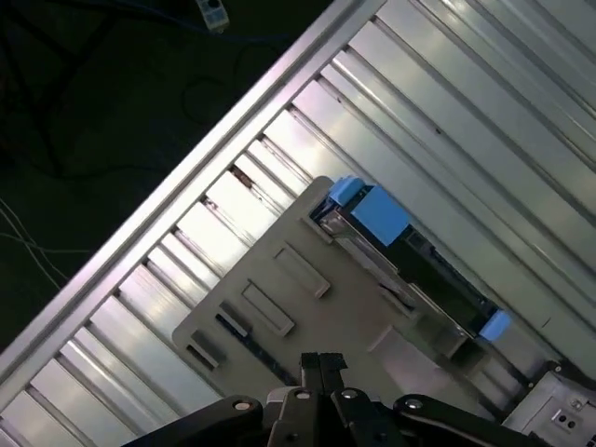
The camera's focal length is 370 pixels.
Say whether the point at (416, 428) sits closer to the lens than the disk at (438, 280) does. yes
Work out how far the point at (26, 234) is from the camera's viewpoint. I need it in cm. 115.6
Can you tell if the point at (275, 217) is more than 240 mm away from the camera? yes
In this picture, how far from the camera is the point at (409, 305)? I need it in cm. 29.9
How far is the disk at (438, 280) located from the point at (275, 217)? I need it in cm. 18.5
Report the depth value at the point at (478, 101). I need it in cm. 35.4
